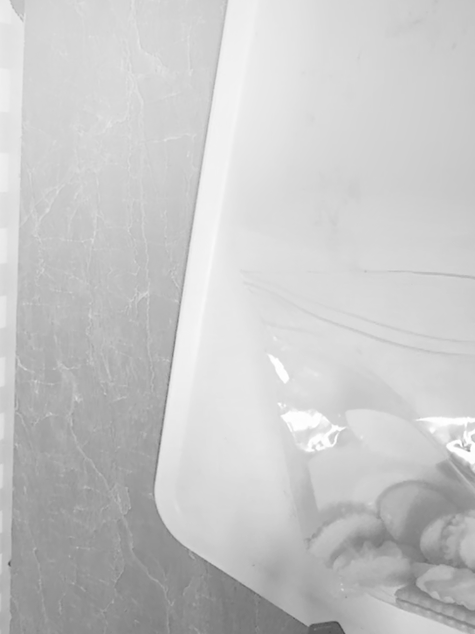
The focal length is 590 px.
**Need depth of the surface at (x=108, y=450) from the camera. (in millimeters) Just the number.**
459

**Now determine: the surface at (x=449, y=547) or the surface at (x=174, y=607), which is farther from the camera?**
surface at (x=174, y=607)

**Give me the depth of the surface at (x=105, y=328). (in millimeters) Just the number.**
431

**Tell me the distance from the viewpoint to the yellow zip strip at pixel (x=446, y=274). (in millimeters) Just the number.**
280

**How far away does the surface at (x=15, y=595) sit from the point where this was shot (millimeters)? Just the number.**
592

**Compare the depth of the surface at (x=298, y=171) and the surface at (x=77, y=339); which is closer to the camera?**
surface at (x=298, y=171)

